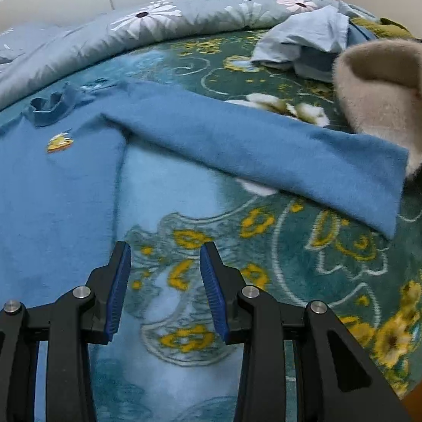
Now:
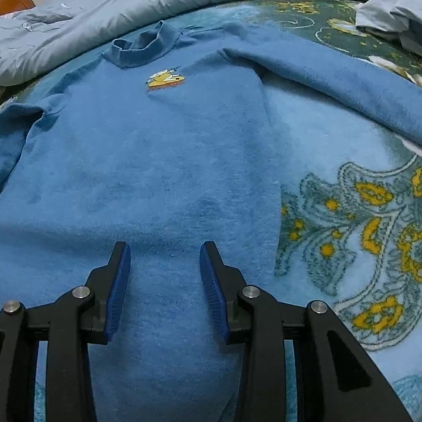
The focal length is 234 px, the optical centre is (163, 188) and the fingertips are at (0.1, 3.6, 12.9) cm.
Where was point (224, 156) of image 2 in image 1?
[80, 212]
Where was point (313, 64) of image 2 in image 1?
[164, 123]
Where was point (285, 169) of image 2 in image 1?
[118, 223]
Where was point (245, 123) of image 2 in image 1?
[99, 183]
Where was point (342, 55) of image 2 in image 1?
[213, 101]
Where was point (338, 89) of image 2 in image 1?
[181, 144]
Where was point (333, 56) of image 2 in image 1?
[199, 106]
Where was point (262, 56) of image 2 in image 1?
[124, 120]
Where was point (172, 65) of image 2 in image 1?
[68, 127]
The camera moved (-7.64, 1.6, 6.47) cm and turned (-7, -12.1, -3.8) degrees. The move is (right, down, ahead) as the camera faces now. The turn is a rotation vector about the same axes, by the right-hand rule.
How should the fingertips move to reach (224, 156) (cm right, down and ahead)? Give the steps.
Match in image 1: (80, 212)
Lens distortion: too large to triangulate
Depth ~ 15.4 cm
Right of the camera ~ 4.2 cm
Down from the camera ~ -2.2 cm
From the fingertips = (right, down, depth) - fingertips = (4.2, -2.2, 15.4) - (0.1, 3.6, 12.9) = (4.1, -5.8, 2.5) cm
Would closing now pinch that exact spot? no
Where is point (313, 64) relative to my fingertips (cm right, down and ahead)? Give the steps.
Match in image 1: (164, 123)
Lens distortion: too large to triangulate
Depth ~ 15.5 cm
Right of the camera ~ 13.5 cm
Down from the camera ~ -11.0 cm
From the fingertips = (right, down, depth) - fingertips = (13.5, -11.0, 15.5) - (0.1, 3.6, 12.9) = (13.4, -14.6, 2.6) cm
Would closing now pinch that exact spot? no
